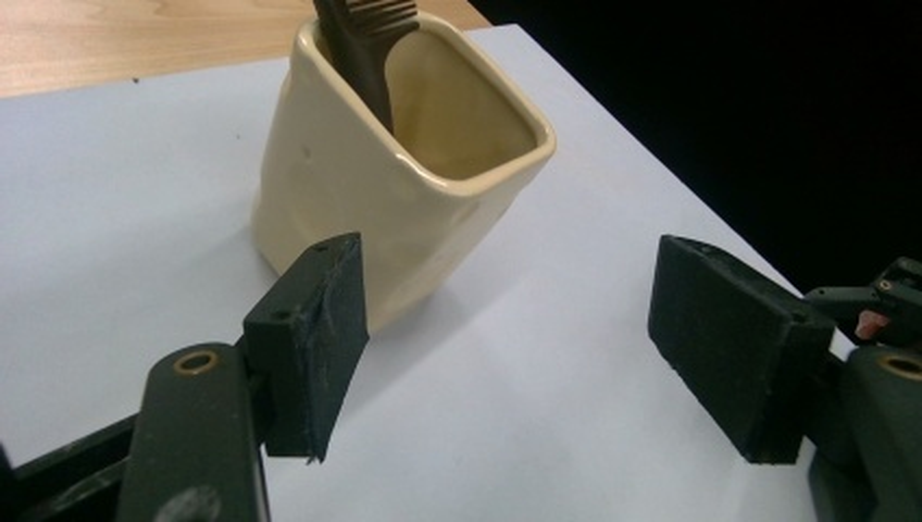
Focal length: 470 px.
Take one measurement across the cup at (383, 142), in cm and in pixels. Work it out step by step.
Actual span ≈ 12.8 cm
Edges: (276, 270), (469, 40)
Span in the image = sqrt((469 - 276)^2 + (270 - 40)^2) = 300 px
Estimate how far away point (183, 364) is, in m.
0.07
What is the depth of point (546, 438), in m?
0.24
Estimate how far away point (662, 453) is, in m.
0.27
